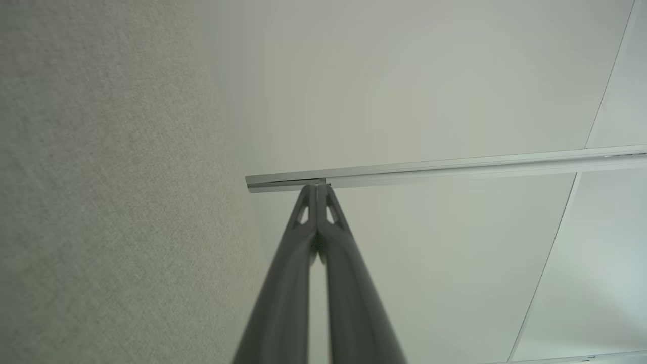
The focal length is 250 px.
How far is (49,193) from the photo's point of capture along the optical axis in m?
0.129

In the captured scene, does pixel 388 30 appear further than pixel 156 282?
Yes

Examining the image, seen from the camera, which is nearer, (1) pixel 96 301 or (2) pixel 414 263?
(1) pixel 96 301

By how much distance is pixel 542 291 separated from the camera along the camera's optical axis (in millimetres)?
842

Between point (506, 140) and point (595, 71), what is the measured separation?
0.857 feet

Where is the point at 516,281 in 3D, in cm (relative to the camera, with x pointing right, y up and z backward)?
(67.8, -37.9, -83.6)

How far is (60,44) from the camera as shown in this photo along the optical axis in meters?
0.140

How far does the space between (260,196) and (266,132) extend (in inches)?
8.74

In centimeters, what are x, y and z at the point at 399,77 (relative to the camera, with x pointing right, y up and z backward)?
(19.5, 24.4, -62.8)

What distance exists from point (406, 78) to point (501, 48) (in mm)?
232

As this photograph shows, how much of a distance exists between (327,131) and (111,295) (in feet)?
1.959

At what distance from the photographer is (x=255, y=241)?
442 millimetres

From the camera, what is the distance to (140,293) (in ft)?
0.604

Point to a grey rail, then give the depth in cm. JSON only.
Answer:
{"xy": [445, 169], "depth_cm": 73.6}

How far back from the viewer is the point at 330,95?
0.658 m

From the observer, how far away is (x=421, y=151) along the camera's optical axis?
712 millimetres

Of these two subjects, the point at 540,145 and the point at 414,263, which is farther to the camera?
the point at 414,263

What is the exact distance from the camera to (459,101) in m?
0.645
